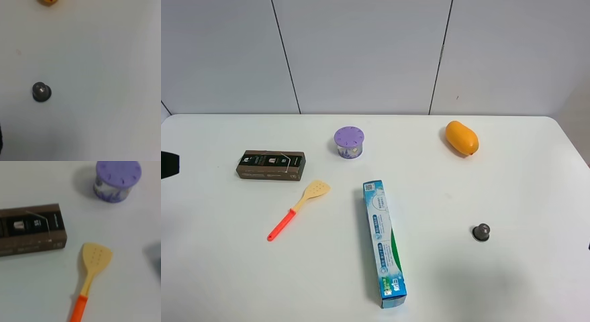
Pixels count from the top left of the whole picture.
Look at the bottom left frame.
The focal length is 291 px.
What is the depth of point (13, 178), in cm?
53.7
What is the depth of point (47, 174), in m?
0.55
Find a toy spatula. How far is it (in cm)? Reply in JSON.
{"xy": [86, 292], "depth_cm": 44.3}
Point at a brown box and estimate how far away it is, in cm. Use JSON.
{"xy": [14, 231], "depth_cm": 44.5}
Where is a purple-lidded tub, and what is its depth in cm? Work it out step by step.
Position in the image: (116, 178)
Edges: (95, 181), (138, 181)
Size in pixels = 138 - 95 = 43 px
Actual size ~ 7.2 cm
Distance from the camera = focal length * actual size / size in pixels = 291 * 7.2 / 43 = 48.7 cm
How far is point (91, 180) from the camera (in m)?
0.55
